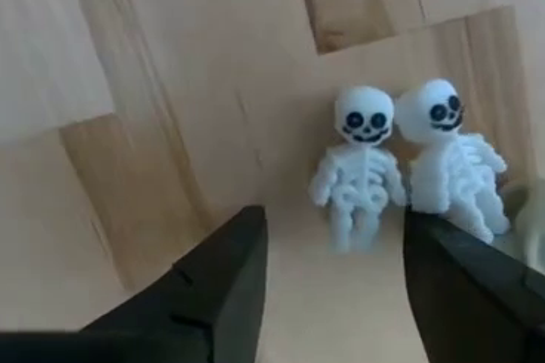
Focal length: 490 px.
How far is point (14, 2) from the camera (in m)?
0.095
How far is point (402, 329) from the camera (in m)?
0.119
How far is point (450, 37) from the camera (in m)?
0.104
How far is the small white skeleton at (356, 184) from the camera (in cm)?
10.7
